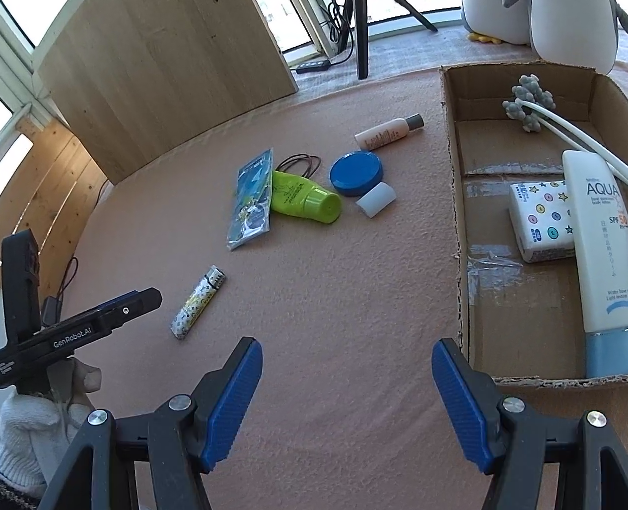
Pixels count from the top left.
Operator: Would you say the cardboard box at <458, 215> is behind the lighter at <197, 308>, depth-wise, from the camera's view? (Y/N)
Robot: N
Operator: Find the depth of the point at <350, 257>.
Robot: Close to 24.4 cm.
Operator: Which is farther away in this picture, the white sunscreen tube at <601, 256> or the point at <421, 393>?
Robot: The point at <421, 393> lies farther out.
Operator: Identify the one closer to the camera: the point at <243, 359> or the white starred packet at <540, 221>.
Robot: Should be the point at <243, 359>.
Operator: What's the range from the camera to the point at <462, 24>?
Robot: Approximately 38.3 cm.
Operator: In this image, is the point at <158, 391> over 50 cm away from the camera? (Y/N)
Robot: N
